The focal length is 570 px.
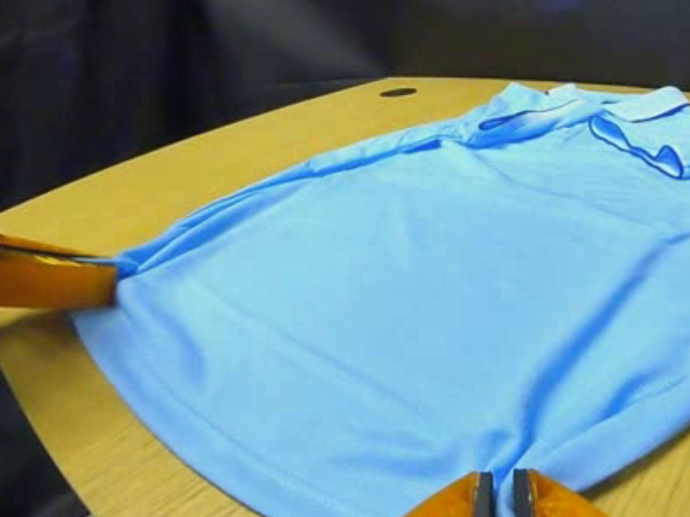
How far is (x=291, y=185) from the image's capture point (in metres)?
0.426

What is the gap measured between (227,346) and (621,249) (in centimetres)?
21.0

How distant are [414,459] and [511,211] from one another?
8.26 inches

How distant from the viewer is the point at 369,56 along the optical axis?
3.026 feet

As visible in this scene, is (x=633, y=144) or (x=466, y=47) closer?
(x=633, y=144)

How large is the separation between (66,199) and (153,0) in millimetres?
632

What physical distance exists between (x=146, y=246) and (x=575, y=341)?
10.68 inches

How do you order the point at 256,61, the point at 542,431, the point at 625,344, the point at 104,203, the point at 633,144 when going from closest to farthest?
the point at 542,431 → the point at 625,344 → the point at 633,144 → the point at 104,203 → the point at 256,61

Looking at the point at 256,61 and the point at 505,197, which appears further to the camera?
the point at 256,61

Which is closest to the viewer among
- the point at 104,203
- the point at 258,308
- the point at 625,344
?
the point at 625,344

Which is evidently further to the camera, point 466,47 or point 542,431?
point 466,47

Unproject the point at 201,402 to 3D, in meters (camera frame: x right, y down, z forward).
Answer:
(-0.063, 0.067, 0.222)

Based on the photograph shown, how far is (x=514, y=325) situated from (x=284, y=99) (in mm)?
941

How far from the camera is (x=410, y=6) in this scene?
2.677 feet

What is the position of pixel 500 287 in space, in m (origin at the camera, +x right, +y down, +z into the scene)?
(0.075, 0.016, 0.259)

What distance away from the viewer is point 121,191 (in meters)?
0.521

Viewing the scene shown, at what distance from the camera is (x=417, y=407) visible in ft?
0.639

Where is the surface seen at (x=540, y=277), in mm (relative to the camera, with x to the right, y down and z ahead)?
(96, 11, 260)

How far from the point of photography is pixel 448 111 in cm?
62.5

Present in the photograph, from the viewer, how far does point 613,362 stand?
0.627 feet

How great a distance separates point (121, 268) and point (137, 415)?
0.447 feet

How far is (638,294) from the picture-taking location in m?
0.229

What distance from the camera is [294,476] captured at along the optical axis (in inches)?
6.92
